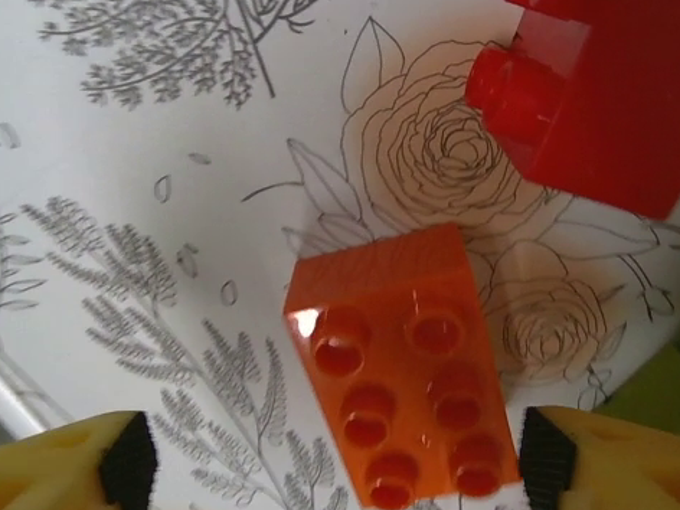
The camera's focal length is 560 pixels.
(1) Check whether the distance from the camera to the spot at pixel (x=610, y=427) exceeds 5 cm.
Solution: Yep
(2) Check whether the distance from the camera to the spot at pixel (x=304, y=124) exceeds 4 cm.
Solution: Yep
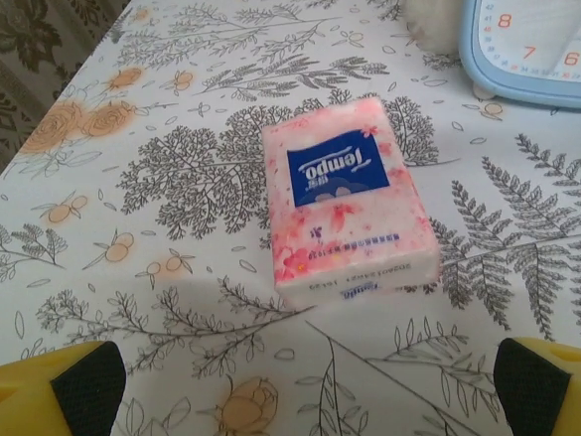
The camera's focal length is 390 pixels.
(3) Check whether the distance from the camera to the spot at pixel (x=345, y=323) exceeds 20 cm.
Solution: Nope
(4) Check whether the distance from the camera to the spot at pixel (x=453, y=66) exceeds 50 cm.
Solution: Nope
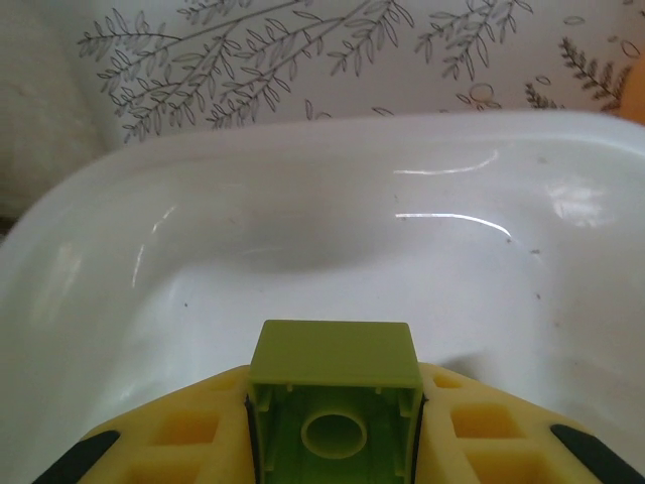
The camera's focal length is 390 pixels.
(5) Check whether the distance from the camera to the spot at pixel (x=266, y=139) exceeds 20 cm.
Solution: Nope
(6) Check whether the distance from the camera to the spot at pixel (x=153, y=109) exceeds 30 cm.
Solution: Nope
